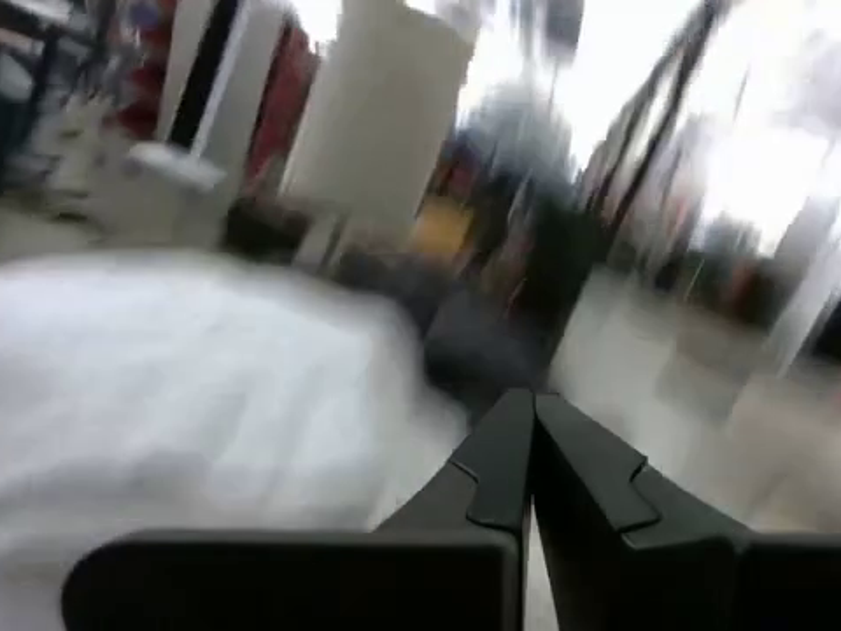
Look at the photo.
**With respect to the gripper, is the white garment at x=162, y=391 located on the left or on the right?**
left

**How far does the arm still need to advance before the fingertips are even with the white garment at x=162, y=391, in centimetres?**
2.7 cm

